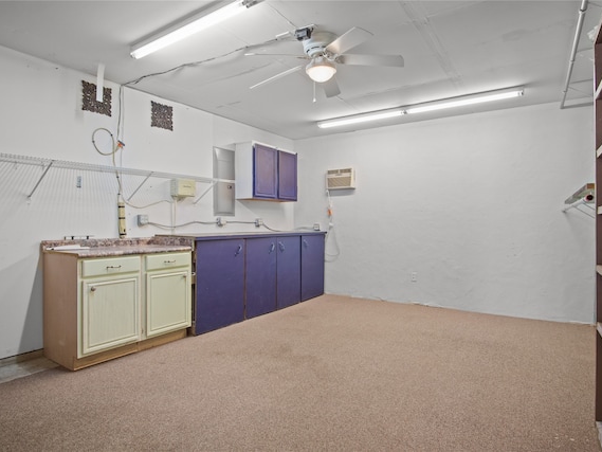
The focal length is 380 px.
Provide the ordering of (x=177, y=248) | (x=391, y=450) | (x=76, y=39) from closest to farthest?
(x=391, y=450) < (x=76, y=39) < (x=177, y=248)

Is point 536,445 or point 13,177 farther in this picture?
point 13,177

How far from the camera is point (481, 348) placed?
3.32 meters

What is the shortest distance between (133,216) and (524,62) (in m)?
3.86

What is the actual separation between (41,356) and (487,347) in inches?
150

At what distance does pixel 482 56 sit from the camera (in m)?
3.14

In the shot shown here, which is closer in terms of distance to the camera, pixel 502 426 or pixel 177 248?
pixel 502 426

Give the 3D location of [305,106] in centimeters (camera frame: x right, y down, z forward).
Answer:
(5, -138, 441)

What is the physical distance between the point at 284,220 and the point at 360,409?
3962 mm

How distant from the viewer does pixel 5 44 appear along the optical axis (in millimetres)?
2965

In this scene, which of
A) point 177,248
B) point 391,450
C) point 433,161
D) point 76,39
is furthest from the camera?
point 433,161

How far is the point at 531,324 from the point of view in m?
4.10

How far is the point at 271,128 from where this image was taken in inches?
217

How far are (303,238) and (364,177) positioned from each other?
1264 millimetres

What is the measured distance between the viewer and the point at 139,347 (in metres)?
3.23

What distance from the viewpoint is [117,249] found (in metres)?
3.24

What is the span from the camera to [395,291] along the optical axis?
17.2ft

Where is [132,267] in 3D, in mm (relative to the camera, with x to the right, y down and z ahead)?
(-1380, 339, 3135)

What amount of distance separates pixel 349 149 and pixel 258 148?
1.46 meters

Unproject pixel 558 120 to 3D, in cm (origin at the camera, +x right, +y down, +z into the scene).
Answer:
(284, -117, 419)

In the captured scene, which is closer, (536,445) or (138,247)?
(536,445)

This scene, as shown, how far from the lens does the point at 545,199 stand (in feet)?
14.0

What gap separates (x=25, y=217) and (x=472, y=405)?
11.6 ft
